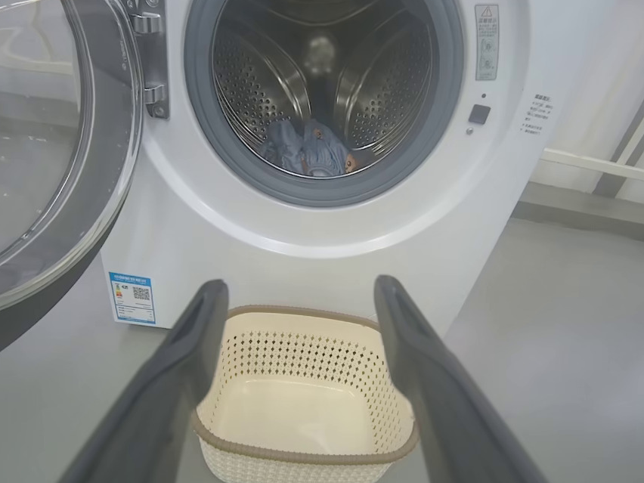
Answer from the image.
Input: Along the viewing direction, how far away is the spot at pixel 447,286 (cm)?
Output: 56.2 centimeters
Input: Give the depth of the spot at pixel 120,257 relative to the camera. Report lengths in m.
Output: 0.524 meters
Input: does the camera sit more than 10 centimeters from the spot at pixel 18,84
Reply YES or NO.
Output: YES
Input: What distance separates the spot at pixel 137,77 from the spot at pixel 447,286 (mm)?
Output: 484 millimeters
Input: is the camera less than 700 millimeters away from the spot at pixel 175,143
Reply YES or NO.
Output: YES
